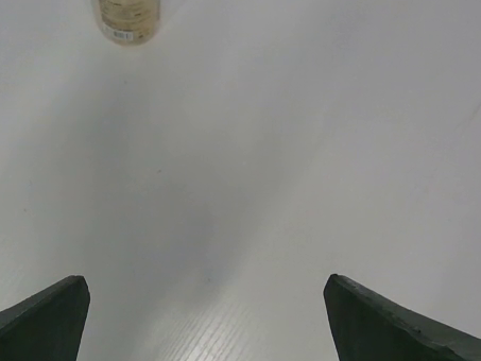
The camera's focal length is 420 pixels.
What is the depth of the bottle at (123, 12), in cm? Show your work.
True size ~ 4.5 cm
Opposite edges: (96, 12), (159, 12)
Size in pixels = 159 - 96 = 63 px
Depth = focal length * true size / size in pixels = 420 * 4.5 / 63 = 30.0 cm
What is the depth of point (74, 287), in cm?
13.6
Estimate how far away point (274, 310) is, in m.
0.324
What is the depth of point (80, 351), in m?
0.304
